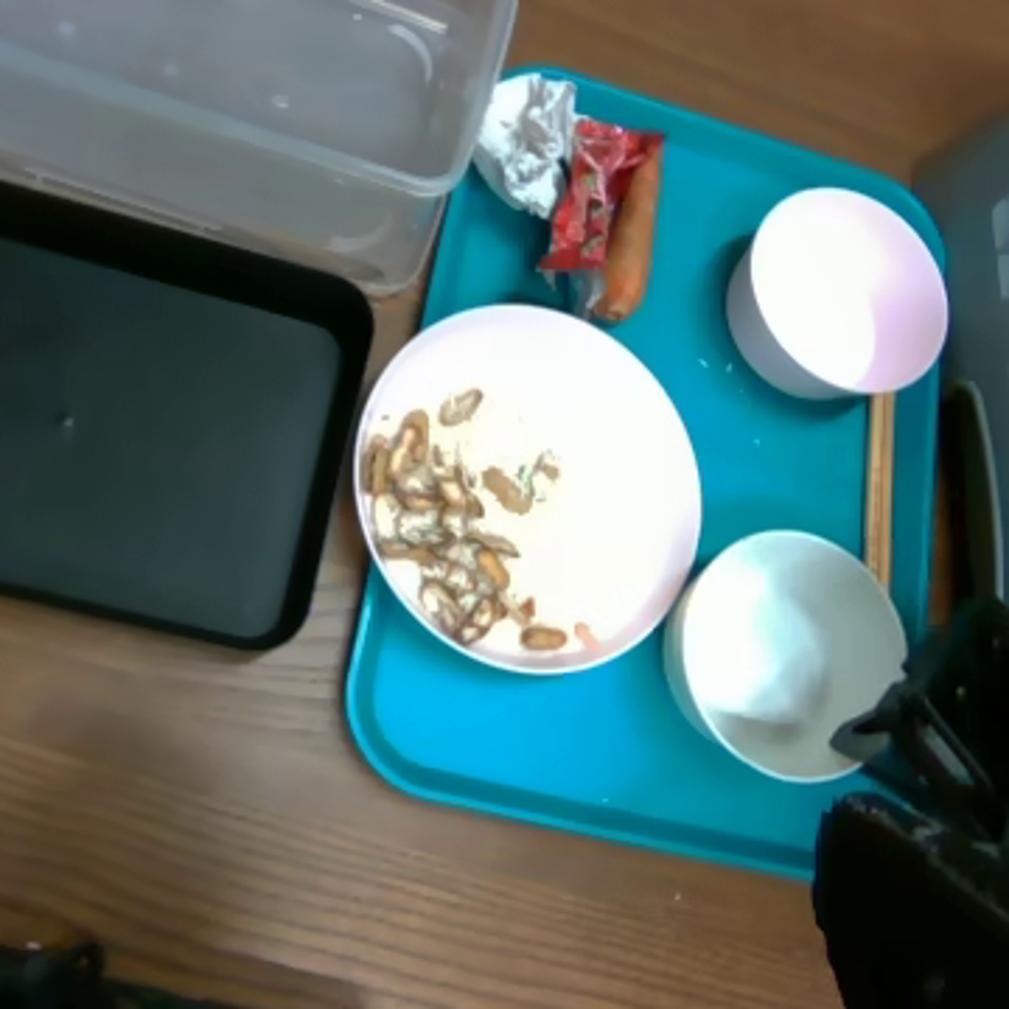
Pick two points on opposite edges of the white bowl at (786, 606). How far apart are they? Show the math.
True size ~ 12.1 cm
Edge pixels: (733, 752), (836, 546)
Size in the image = sqrt((836 - 733)**2 + (752 - 546)**2) = 230 px
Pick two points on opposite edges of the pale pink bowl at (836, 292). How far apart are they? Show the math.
True size ~ 12.4 cm
Edge pixels: (730, 292), (945, 292)
Size in the image = 945 - 730 = 215 px
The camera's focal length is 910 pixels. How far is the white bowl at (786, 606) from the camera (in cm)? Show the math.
Depth = focal length * true size / size in the image = 910 * 12.1 / 230 = 47.9 cm
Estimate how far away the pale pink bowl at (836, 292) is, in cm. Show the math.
Depth = focal length * true size / size in the image = 910 * 12.4 / 215 = 52.5 cm
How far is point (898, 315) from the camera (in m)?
0.51
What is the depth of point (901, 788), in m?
0.38
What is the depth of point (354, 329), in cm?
46.7
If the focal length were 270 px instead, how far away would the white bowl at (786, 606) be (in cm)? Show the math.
Depth = focal length * true size / size in the image = 270 * 12.1 / 230 = 14.2 cm
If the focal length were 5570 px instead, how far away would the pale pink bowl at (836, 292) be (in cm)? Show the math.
Depth = focal length * true size / size in the image = 5570 * 12.4 / 215 = 321.2 cm
